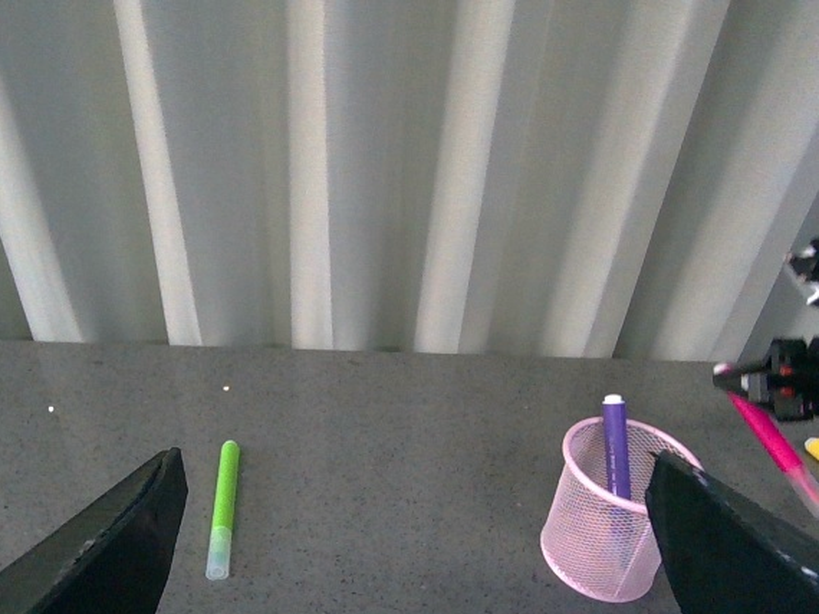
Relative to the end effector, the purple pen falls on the right.
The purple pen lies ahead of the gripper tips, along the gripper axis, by 10 inches.
